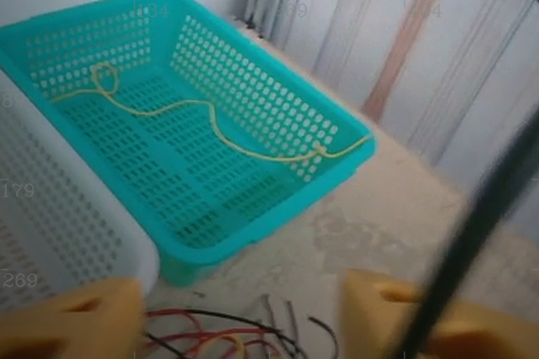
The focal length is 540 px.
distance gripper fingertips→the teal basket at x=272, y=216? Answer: 35.2 centimetres
